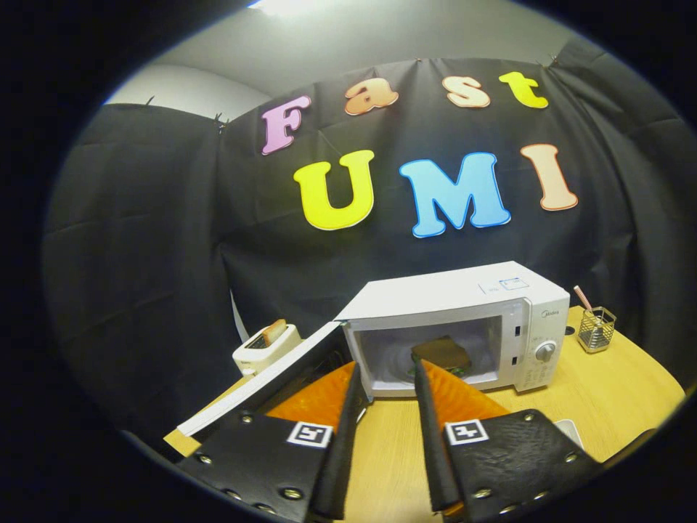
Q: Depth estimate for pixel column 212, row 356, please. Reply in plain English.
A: Maybe 32.9in.
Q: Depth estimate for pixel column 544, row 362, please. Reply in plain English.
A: Maybe 10.6in.
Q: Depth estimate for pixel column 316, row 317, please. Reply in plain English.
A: Maybe 37.5in.
